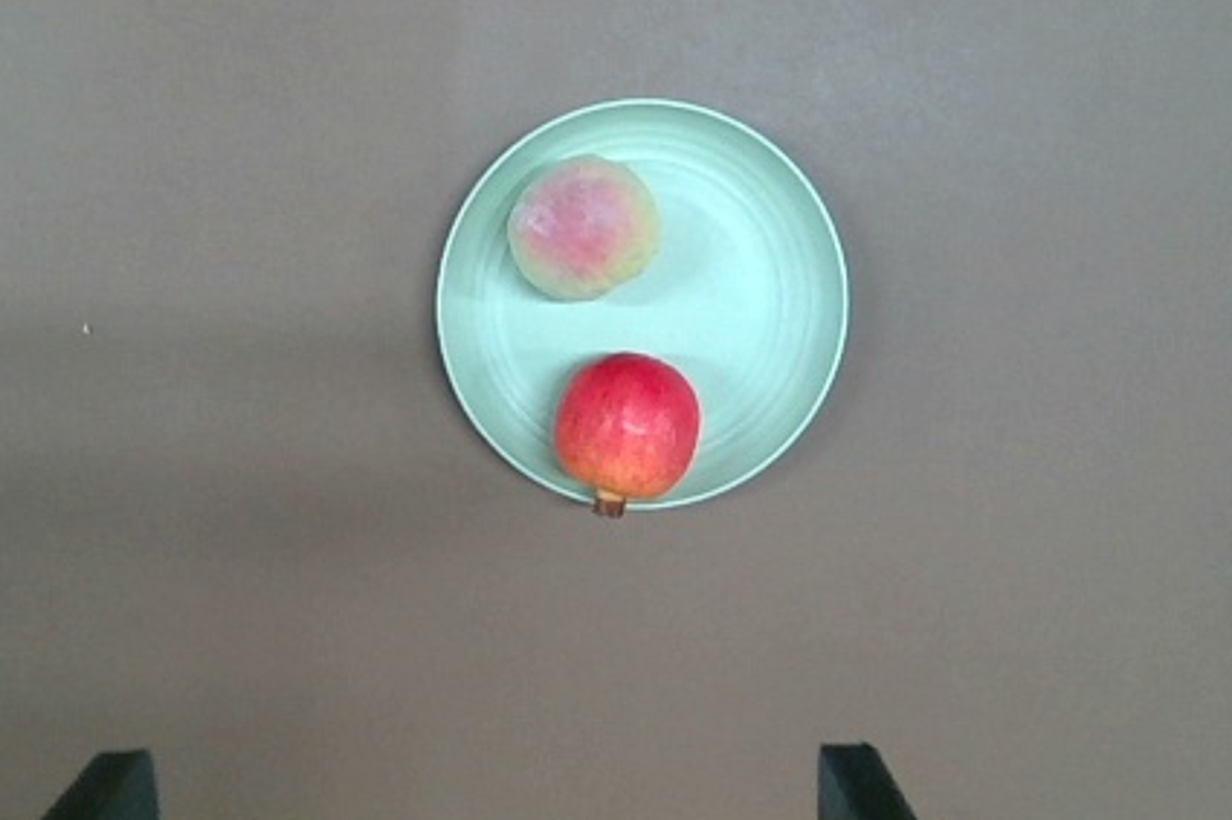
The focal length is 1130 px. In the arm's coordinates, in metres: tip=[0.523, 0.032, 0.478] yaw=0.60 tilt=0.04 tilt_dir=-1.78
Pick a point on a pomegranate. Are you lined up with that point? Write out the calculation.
Pomegranate: at (630, 404)
Going straight down, the gripper lands at: (560, 344)
Gap right in the image ≈ 0.036 m
Gap up in the image ≈ -0.023 m
Image right, in the arm's axes = (cos(yaw), sin(yaw)) = (cos(0.60), sin(0.60)) = (0.825, 0.565)
Image up, in the arm's axes = (-sin(yaw), cos(yaw)) = (-0.565, 0.825)
Move = gap right × image right + gap up × image up = 0.036 × (0.825, 0.565) + (-0.023) × (-0.565, 0.825) = (0.043, 0.001) m
New position = tip + move = (0.523, 0.032) + (0.043, 0.001) = (0.566, 0.033) m
Distance to move = √(0.043² + 0.001²) = 0.043 m
Lined up (within 0.02 m)? 0.043 ≥ 0.02, so no
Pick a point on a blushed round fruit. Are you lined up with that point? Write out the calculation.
Blushed round fruit: at (587, 221)
Going straight down, the gripper lands at: (560, 344)
Gap right in the image ≈ 0.016 m
Gap up in the image ≈ 0.069 m
Image right, in the arm's axes = (cos(yaw), sin(yaw)) = (cos(0.60), sin(0.60)) = (0.825, 0.565)
Image up, in the arm's axes = (-sin(yaw), cos(yaw)) = (-0.565, 0.825)
Move = gap right × image right + gap up × image up = 0.016 × (0.825, 0.565) + 0.069 × (-0.565, 0.825) = (-0.026, 0.066) m
New position = tip + move = (0.523, 0.032) + (-0.026, 0.066) = (0.497, 0.098) m
Distance to move = √((-0.026)² + 0.066²) = 0.071 m
Lined up (within 0.02 m)? 0.071 ≥ 0.02, so no
